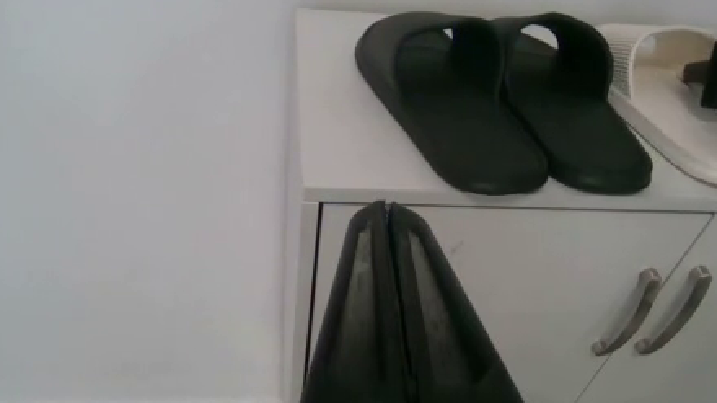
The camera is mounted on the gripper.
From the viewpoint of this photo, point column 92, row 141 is 59 centimeters away.
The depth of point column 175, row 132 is 59 centimeters.
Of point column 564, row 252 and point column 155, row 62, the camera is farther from point column 155, row 62.
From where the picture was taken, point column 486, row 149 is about 31 centimeters away.
